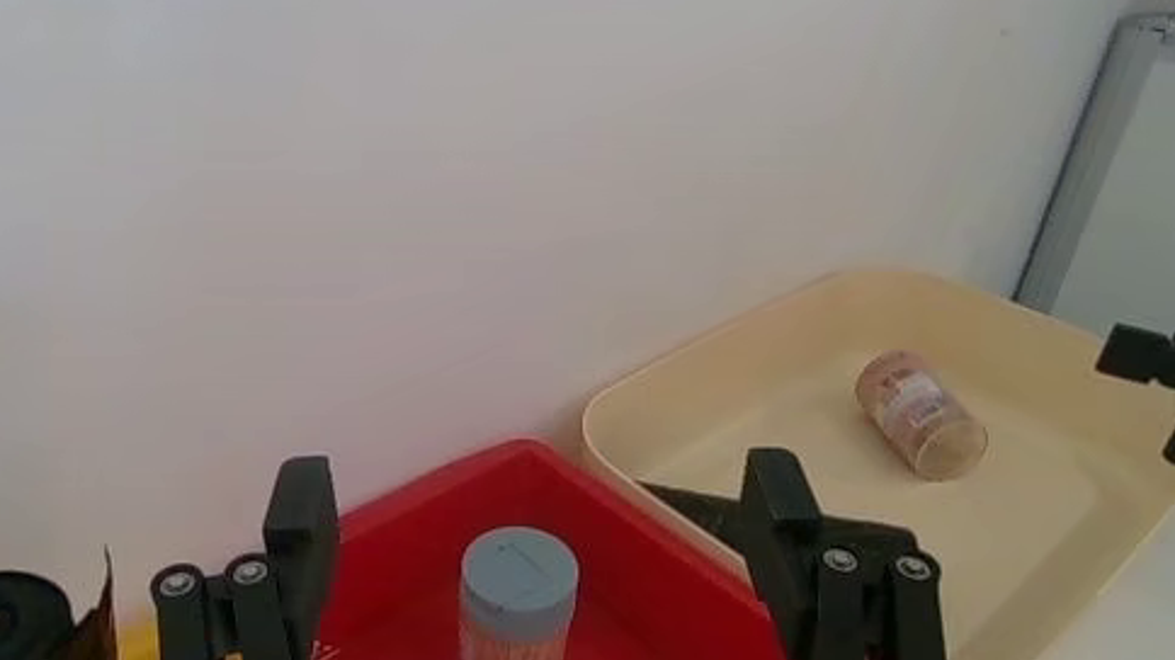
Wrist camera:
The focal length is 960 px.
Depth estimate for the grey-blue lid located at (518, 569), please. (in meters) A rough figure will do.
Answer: 0.42 meters
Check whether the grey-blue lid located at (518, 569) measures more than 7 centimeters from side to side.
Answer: no
